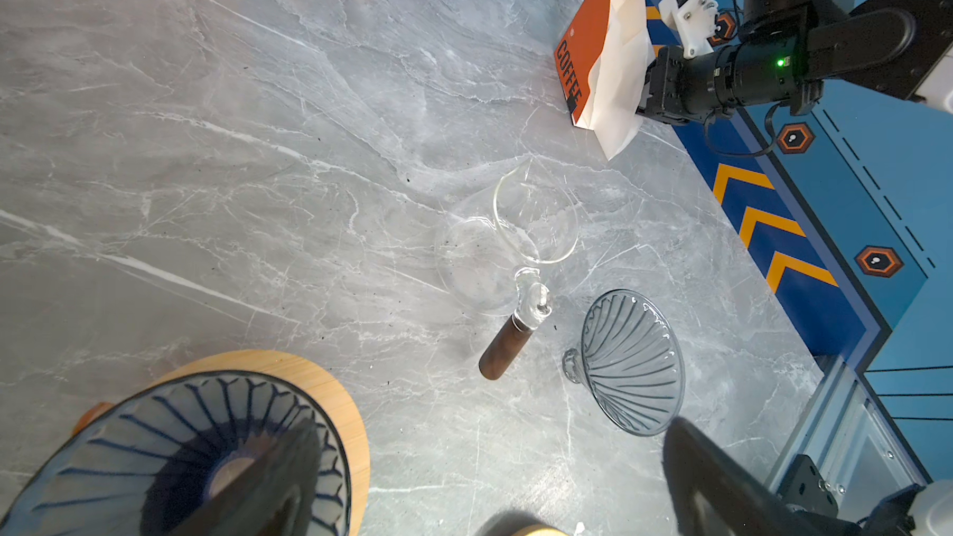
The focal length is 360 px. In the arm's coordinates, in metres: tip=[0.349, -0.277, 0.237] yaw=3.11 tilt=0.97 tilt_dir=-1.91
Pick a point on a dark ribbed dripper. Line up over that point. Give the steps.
Dark ribbed dripper: at (164, 463)
Spot straight below the gripper: (376, 425)
Offset right in the image ~ -0.098 m
Offset up in the image ~ -0.011 m
Image right, in the arm's axes = (cos(yaw), sin(yaw)) = (cos(3.11), sin(3.11)) = (-1.000, 0.032)
Image up, in the arm's axes = (-sin(yaw), cos(yaw)) = (-0.032, -1.000)
Move = offset right * image right + offset up * image up = -0.098 * (-1.000, 0.032) + (-0.011) * (-0.032, -1.000) = (0.098, 0.008) m
New position = tip + move = (0.349, -0.277) + (0.098, 0.008) = (0.447, -0.269) m
Distance to move = sqrt(0.098**2 + 0.008**2) = 0.098 m
Lined up before the move (within 0.02 m)? 0.098 >= 0.02, so no
